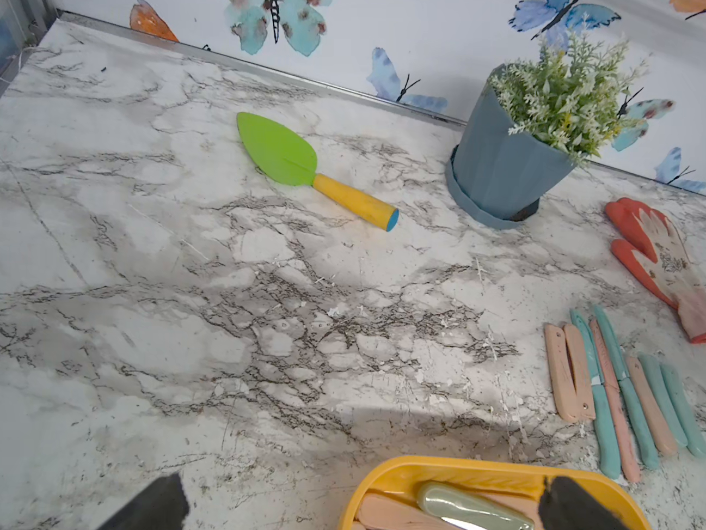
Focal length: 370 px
Input: Identify the one closer to the camera: point (x=443, y=79) or point (x=121, y=52).
Output: It looks like point (x=121, y=52) is nearer.
Input: Depth reading at the orange-fingered glove located at (x=665, y=268), in cm? A rough figure will do.
Output: 51cm.
Input: Would you say point (x=48, y=432) lies more than 10cm from where the camera is?
Output: Yes
